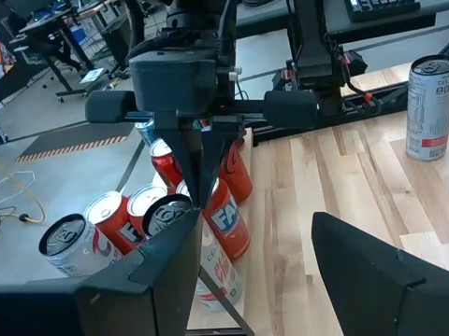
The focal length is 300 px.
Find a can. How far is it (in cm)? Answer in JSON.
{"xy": [434, 69], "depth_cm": 40.2}
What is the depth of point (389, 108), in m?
0.594
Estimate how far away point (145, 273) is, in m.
0.062
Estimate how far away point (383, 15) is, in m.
0.770
